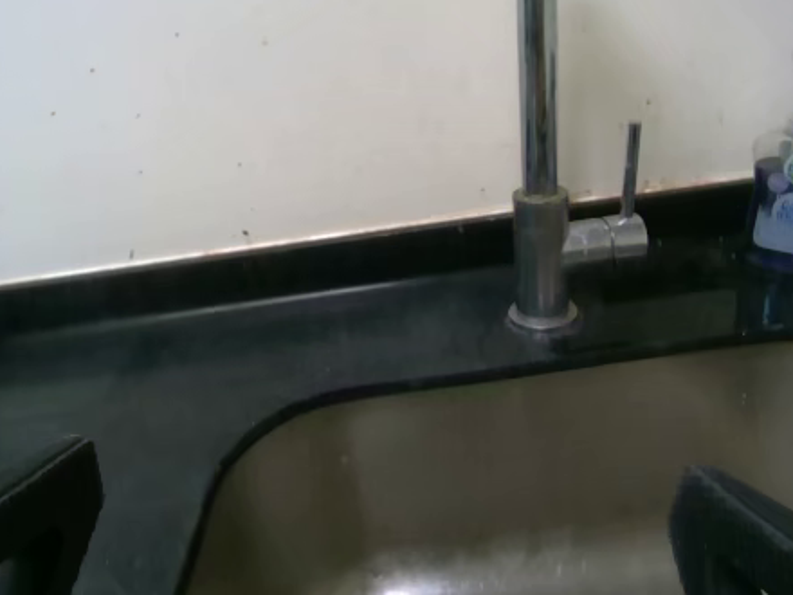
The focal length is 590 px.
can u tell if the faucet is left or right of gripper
Right
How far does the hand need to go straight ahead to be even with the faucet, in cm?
29.7 centimetres
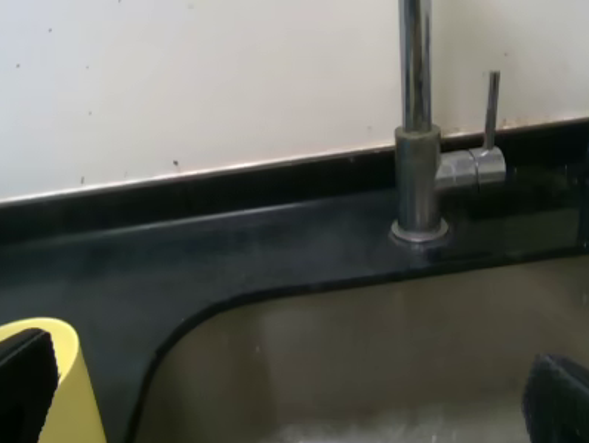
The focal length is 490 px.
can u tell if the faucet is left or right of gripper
Right
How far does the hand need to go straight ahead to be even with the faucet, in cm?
29.7 centimetres
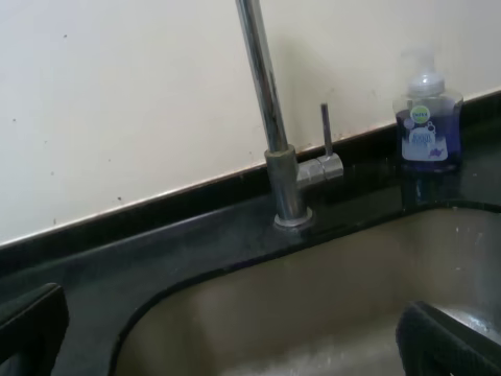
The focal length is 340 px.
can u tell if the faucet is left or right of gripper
Right
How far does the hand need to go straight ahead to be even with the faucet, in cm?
30.3 centimetres
